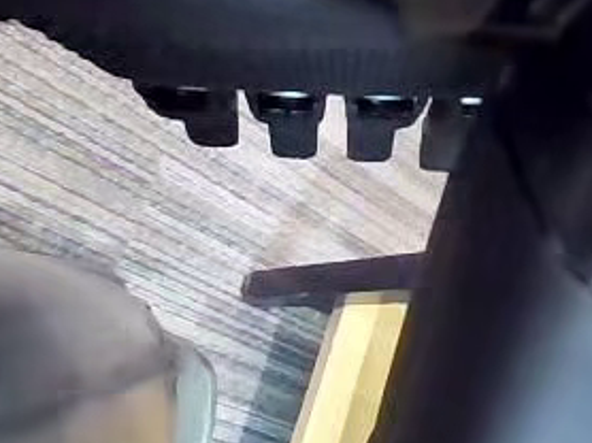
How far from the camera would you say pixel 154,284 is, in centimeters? Roughly 45.4 cm
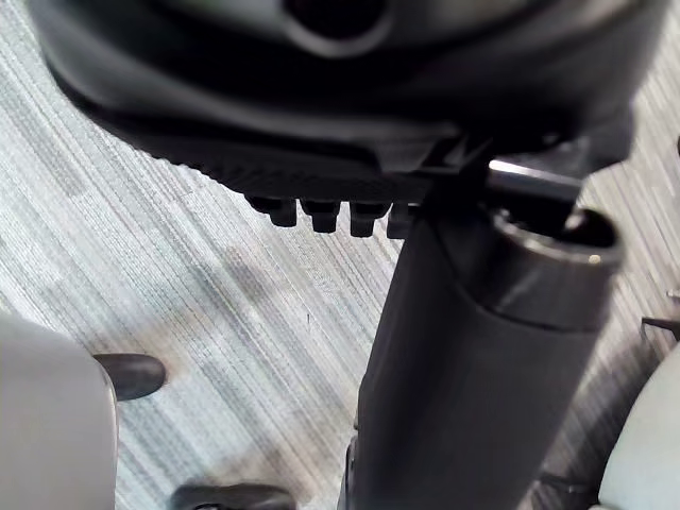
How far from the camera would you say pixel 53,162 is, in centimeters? Roughly 45.1 cm
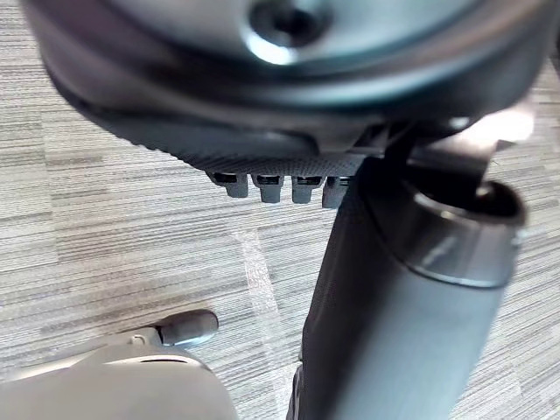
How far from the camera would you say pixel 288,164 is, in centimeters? Roughly 7.0 cm
